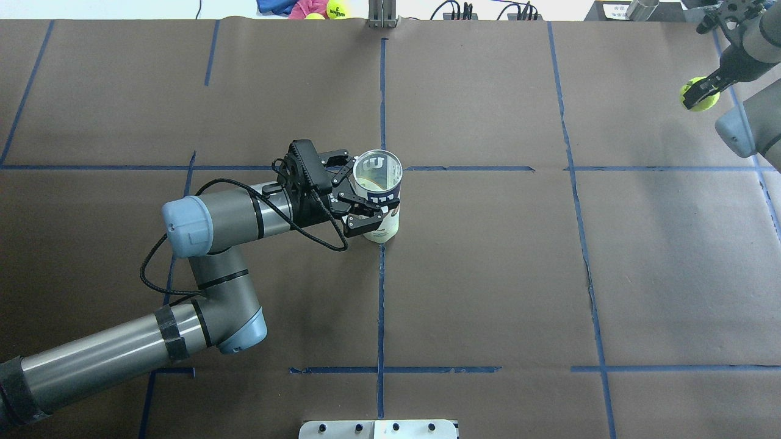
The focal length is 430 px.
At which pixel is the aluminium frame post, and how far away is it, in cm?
(382, 13), 99.0 cm
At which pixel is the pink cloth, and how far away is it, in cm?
(302, 8), 115.9 cm
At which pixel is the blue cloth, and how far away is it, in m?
(282, 7), 1.172 m
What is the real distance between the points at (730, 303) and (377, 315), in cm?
66.4
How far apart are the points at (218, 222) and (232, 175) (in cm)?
38.4
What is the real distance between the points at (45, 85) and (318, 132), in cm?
63.7
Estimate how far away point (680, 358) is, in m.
0.77
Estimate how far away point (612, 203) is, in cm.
87.0
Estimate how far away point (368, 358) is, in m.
0.76
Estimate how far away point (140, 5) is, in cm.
119.8
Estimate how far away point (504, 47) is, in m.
1.02
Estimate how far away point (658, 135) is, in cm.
93.2
